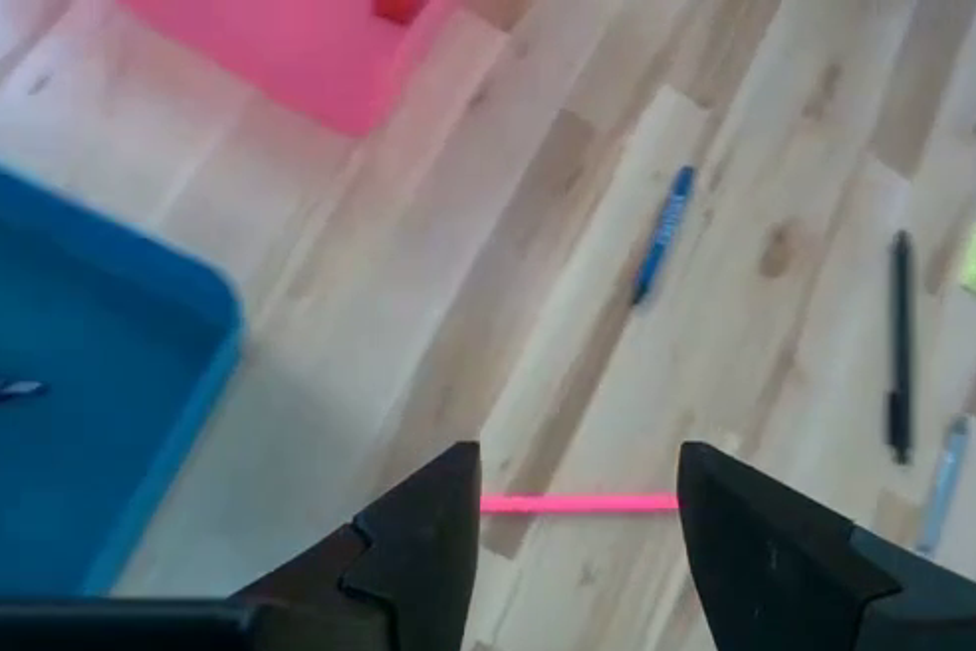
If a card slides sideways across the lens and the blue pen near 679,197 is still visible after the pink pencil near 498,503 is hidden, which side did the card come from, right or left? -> Left.
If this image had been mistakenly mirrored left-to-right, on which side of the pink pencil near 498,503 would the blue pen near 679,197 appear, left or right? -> Left.
